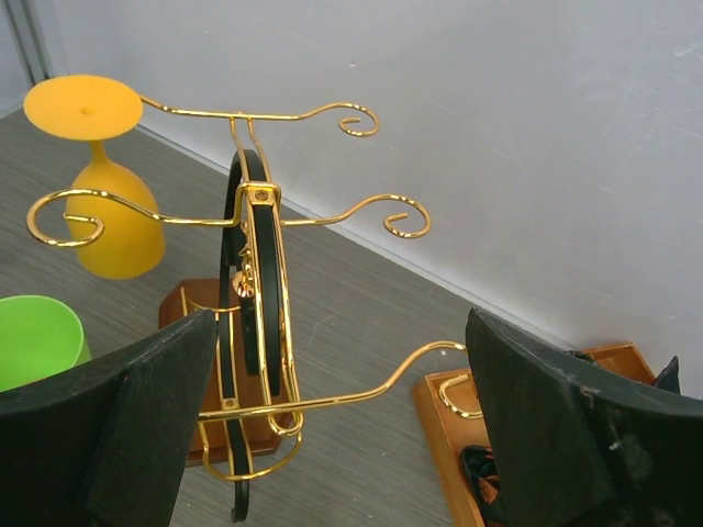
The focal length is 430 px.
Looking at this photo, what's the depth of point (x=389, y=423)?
50 centimetres
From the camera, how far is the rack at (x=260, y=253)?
24 centimetres
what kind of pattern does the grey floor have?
it has fine streaky lines, like wood grain.
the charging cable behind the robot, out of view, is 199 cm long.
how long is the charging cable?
the charging cable is 199 cm long.
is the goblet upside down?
yes, it is
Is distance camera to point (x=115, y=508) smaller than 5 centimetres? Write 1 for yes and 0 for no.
0
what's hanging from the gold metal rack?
a yellow goblet is hanging from one of the rack's arms.
